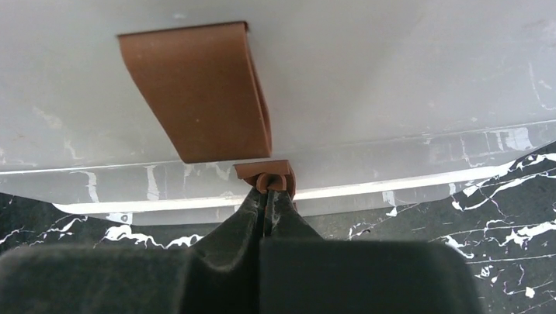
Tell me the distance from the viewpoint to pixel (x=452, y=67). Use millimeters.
Looks like 81 mm.
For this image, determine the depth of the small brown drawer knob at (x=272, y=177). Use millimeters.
I'd estimate 140 mm.
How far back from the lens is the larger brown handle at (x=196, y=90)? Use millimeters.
Looks like 74 mm.
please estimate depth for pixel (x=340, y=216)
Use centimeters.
25 cm or so.
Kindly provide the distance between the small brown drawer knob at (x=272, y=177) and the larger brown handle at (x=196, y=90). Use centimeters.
I get 7 cm.
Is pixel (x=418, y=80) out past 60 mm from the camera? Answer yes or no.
Yes
